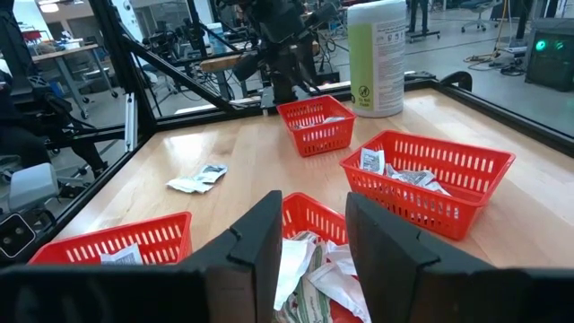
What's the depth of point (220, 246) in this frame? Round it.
6 centimeters
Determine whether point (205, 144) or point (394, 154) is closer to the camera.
point (394, 154)
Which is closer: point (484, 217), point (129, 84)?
point (484, 217)
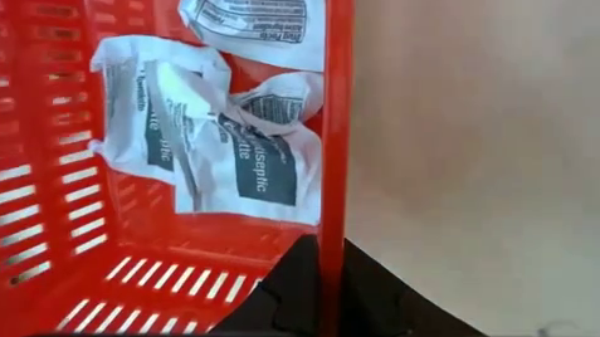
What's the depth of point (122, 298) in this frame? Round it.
15 centimeters
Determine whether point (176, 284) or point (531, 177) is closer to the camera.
point (531, 177)
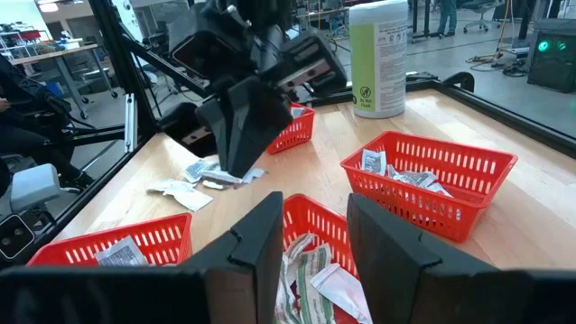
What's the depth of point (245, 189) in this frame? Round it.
44 centimeters
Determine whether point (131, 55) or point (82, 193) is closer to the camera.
point (82, 193)
